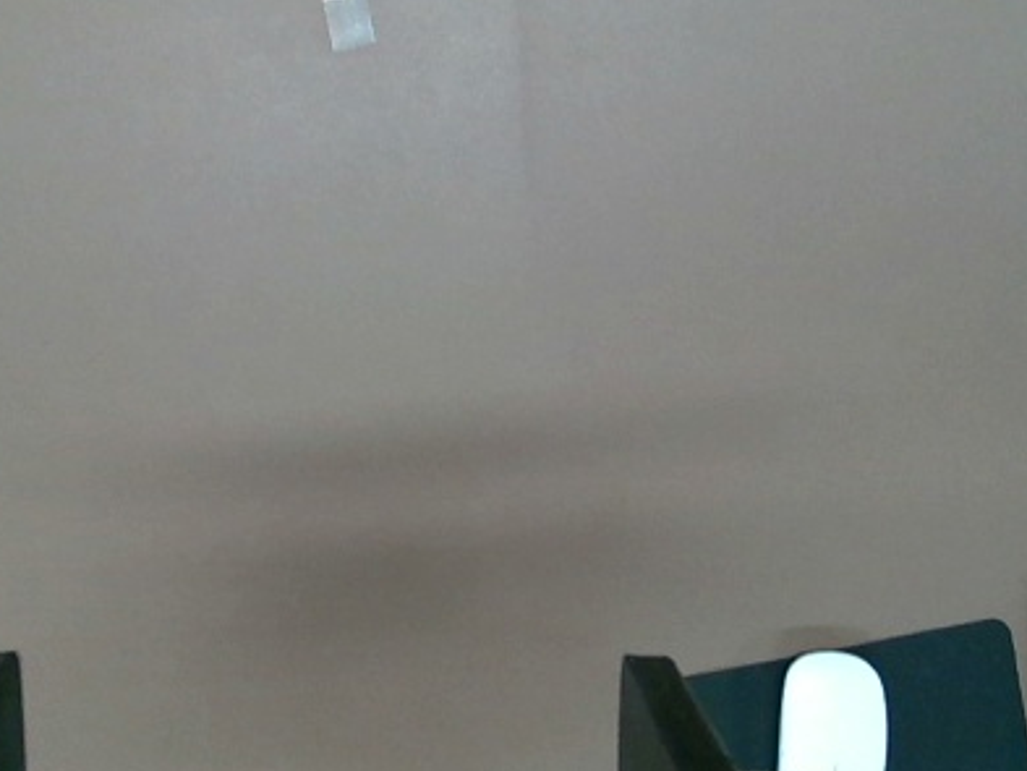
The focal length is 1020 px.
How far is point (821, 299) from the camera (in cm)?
56.2
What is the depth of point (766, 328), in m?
0.565
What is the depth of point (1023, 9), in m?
0.541
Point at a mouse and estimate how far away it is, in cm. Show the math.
Position in the image: (827, 720)
Endpoints: (781, 736), (888, 742)
Size in pixels = sqrt((888 - 781)^2 + (742 - 736)^2) = 107 px
Physical size ≈ 6.0 cm
Depth = focal length * physical size / size in pixels = 1020 * 6.0 / 107 = 57.2 cm
